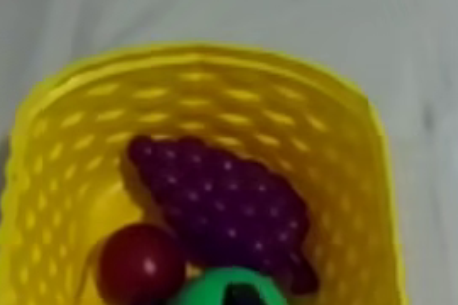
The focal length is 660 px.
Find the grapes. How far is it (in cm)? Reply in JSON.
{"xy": [219, 204], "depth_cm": 36.7}
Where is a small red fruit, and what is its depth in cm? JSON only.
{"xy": [139, 263], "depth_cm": 35.7}
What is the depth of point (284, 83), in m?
0.354
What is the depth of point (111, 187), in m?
0.395
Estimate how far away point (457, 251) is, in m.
0.399
